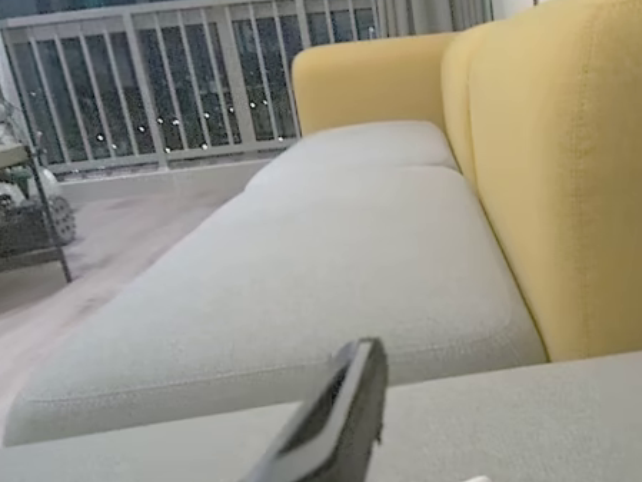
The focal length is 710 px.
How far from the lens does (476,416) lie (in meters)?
0.45

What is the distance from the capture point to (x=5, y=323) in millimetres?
2160

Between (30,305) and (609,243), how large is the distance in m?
1.99

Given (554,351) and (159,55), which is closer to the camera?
(554,351)

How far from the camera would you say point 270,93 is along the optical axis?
369.2 centimetres

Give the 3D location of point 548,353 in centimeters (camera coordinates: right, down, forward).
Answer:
(22.8, 11.6, 69.4)

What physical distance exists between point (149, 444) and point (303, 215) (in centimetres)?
70.5

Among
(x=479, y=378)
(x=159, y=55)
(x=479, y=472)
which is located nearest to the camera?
(x=479, y=472)

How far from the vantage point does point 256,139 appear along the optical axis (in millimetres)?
3775

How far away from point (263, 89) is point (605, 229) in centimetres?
322.3

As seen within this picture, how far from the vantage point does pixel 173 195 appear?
3624mm

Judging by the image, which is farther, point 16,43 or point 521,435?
point 16,43

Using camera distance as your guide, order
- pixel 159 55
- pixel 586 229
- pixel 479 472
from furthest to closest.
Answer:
pixel 159 55
pixel 586 229
pixel 479 472

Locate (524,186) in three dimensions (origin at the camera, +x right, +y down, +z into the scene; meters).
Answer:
(0.214, -0.058, 0.734)

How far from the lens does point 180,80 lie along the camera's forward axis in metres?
3.74

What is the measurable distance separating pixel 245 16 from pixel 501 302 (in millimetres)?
3126

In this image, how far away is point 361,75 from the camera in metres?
2.67

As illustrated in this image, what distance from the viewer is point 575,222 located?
60.5 cm

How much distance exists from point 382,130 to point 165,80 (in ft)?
5.88

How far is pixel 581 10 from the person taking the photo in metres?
0.58

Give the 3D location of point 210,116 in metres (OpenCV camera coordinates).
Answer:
(-0.518, -0.618, 3.770)

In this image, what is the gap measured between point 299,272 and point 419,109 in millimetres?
1837

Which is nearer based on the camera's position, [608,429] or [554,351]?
[608,429]
